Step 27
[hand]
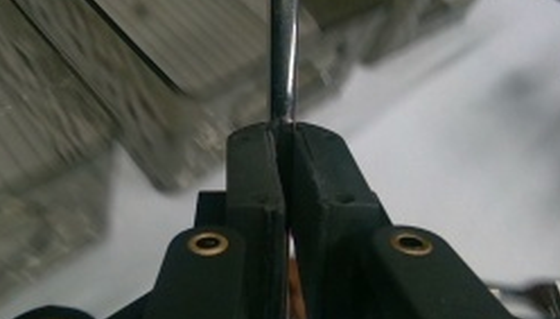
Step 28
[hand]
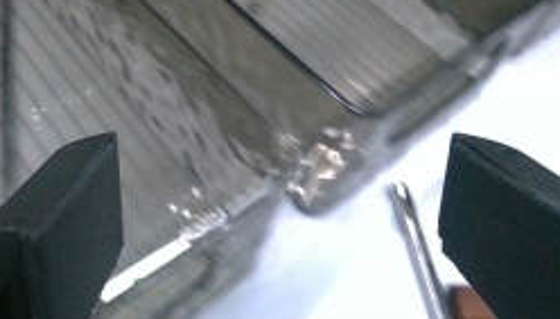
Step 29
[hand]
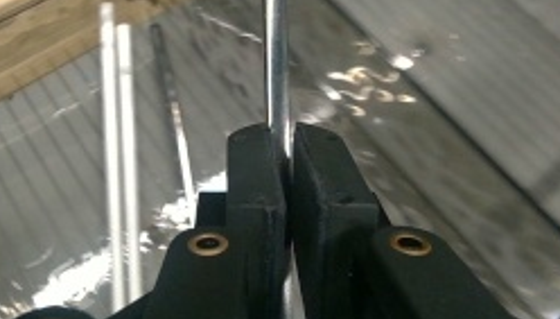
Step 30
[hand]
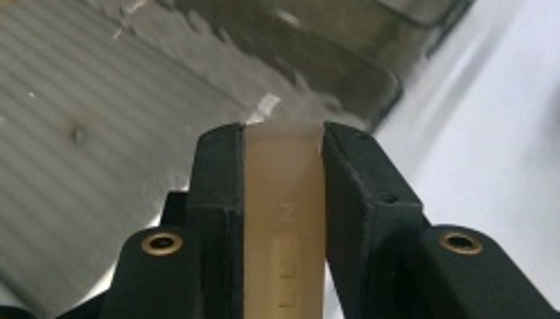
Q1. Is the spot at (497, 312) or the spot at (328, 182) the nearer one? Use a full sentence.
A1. For the spot at (497, 312) versus the spot at (328, 182), closer to the camera is the spot at (497, 312).

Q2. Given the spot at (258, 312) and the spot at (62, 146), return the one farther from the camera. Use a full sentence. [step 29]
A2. Between the spot at (258, 312) and the spot at (62, 146), the object deeper in the scene is the spot at (62, 146).

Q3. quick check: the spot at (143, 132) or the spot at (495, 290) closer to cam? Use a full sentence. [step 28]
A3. Of the spot at (143, 132) and the spot at (495, 290), the one in front from the camera's view is the spot at (495, 290).

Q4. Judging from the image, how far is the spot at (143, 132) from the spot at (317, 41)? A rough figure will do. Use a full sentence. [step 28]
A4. The real-world distance between the spot at (143, 132) and the spot at (317, 41) is approximately 12 centimeters.

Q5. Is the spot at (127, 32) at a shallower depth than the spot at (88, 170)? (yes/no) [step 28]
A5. no

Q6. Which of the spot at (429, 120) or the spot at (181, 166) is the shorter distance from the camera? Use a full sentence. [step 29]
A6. Of the spot at (429, 120) and the spot at (181, 166), the lower depth value goes to the spot at (429, 120).

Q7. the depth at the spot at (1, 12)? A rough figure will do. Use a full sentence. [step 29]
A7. The range from the camera to the spot at (1, 12) is 22 centimeters.

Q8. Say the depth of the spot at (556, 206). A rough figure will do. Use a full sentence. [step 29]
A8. The spot at (556, 206) is at a depth of 26 centimeters.

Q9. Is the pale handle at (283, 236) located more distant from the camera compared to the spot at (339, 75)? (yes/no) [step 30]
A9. no

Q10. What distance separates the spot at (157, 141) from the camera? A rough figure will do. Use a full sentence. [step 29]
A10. The distance between the camera and the spot at (157, 141) comes out to 24 centimeters.

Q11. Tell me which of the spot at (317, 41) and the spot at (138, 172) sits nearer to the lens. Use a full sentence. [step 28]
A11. Of the spot at (138, 172) and the spot at (317, 41), the one nearer the lens is the spot at (138, 172).

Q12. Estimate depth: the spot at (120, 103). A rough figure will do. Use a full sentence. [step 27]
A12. Relative to the camera, the spot at (120, 103) sits at a depth of 23 centimeters.

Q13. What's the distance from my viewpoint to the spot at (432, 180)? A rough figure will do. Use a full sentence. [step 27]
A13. Measured from the camera, the spot at (432, 180) is 31 centimeters away.

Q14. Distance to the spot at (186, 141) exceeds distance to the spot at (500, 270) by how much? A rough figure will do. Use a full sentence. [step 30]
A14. The extra depth of the spot at (186, 141) over the spot at (500, 270) is 19 centimeters.

